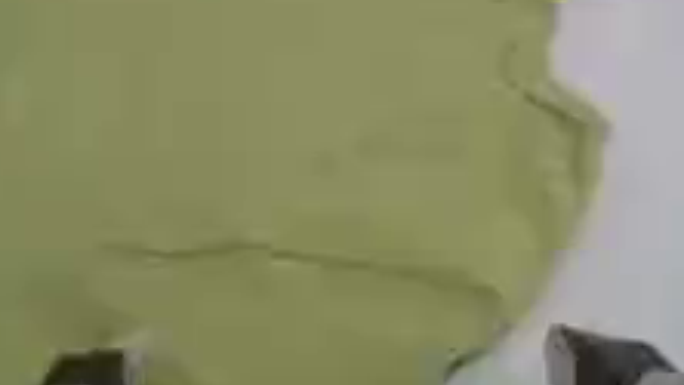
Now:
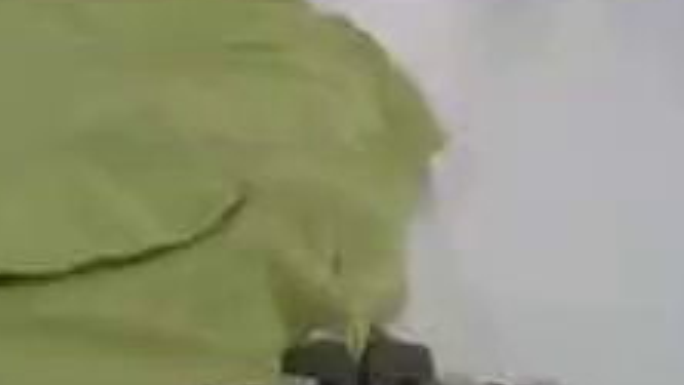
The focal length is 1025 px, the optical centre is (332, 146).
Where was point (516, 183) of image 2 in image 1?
[605, 50]
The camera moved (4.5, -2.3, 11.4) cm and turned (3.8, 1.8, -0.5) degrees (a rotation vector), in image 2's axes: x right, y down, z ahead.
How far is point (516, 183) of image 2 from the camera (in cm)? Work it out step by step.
Same point in image 1: (605, 50)
Lens distortion: small
Without the rotation = (605, 50) rotated by (-3.8, -1.8, 0.5) degrees = (570, 121)
Shift in y = 121 - 183 = -62 px
Pixels from centre = 121 - 146 = -25 px
Depth = (focal length · move down - pixels from centre · move ahead) / shift = (1025 · (-2.3) - (-25) · 11.4) / (-62) = (-2357.5 - (-285)) / (-62) = -2072.5 / (-62) = 33.4 cm
